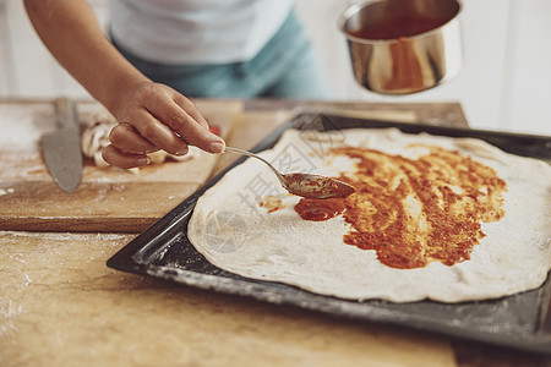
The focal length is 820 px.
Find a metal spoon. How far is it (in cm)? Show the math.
Pixel: (305, 181)
Endpoints: (224, 151), (348, 195)
Apparent span = sqrt((348 - 224)^2 + (195 - 151)^2) = 132 px
Real span: about 13.0 cm
Depth = focal length * real span / apparent span = 820 * 13.0 / 132 = 80.8 cm
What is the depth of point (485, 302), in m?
0.659
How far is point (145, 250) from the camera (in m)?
0.729
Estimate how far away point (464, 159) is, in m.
0.902
